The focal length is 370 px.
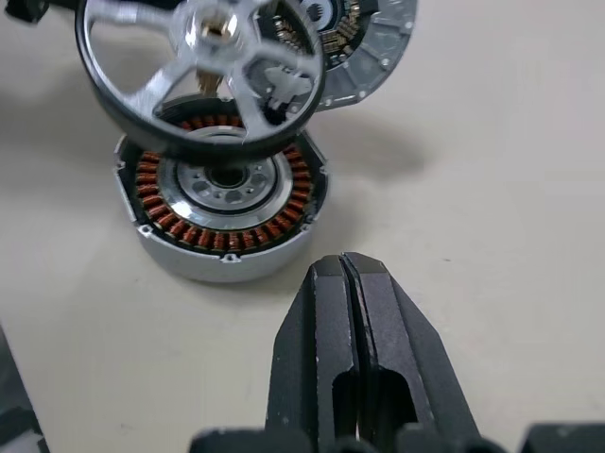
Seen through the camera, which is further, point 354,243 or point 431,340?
point 354,243

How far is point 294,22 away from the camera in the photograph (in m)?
0.14

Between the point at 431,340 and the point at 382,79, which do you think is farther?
the point at 382,79

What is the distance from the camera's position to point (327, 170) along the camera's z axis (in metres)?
0.17

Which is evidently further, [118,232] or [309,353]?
[118,232]

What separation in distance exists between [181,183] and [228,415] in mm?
95

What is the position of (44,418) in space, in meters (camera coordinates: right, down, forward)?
(-0.092, 0.070, 0.134)

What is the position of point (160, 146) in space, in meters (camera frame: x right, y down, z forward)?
(-0.041, -0.023, 0.111)

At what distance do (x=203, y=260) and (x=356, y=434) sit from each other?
0.315ft

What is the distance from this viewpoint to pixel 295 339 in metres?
0.07

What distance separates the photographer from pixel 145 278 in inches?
6.49

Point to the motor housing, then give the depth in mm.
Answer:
(223, 203), 156 mm

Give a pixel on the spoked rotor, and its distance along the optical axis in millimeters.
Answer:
(203, 70), 119 millimeters

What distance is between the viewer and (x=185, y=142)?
0.11 meters

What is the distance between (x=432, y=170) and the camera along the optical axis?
0.742ft

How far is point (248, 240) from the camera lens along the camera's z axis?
0.15 meters

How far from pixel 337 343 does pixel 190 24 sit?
105mm

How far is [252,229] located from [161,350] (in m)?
0.06

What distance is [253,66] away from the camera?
12.6 centimetres
